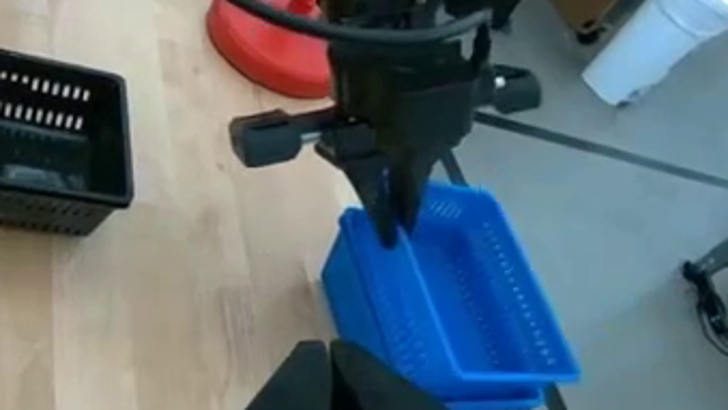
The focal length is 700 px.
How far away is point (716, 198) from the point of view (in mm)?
3316

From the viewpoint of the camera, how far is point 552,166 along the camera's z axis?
8.979 feet

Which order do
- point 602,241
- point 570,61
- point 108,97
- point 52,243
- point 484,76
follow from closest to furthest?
1. point 484,76
2. point 52,243
3. point 108,97
4. point 602,241
5. point 570,61

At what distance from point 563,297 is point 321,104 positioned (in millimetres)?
1754

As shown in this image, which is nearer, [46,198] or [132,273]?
[46,198]

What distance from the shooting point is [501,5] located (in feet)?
1.19

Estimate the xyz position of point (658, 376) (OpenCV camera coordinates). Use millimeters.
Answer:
(879, 525, 2233)

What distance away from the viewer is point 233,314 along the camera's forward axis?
0.46m

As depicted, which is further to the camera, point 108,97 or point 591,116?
point 591,116

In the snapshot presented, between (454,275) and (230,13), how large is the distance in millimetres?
311

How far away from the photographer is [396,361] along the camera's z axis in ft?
1.40

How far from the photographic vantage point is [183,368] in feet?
1.35

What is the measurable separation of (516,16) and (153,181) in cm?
324.2

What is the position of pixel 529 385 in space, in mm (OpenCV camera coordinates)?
(100, 112, 442)

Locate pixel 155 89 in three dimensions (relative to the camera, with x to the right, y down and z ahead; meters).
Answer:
(-0.170, -0.095, 0.558)

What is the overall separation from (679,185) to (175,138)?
3.05 meters

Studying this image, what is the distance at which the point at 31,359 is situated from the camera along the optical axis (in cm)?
36.3

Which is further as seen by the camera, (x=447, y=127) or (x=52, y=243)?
(x=52, y=243)

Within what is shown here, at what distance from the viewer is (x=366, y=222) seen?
0.47 metres

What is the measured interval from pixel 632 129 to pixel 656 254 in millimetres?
807

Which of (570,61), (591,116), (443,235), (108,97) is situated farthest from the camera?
(570,61)

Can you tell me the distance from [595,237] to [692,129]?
1.46 metres

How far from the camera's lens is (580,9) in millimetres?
3771
